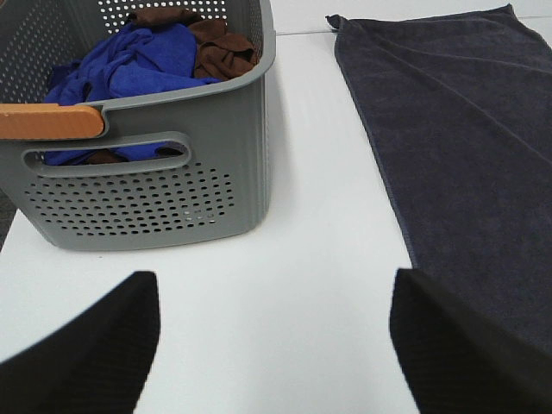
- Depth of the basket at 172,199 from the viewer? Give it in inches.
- In this image, the depth of the basket at 172,199 is roughly 14.0 inches.
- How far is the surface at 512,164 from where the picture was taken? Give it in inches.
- The distance between the camera and the surface at 512,164 comes out to 19.3 inches.
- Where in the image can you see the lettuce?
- I don't see any lettuce in this image.
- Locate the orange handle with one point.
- 48,120
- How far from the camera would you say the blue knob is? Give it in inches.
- This image doesn't seem to have a blue knob in it.
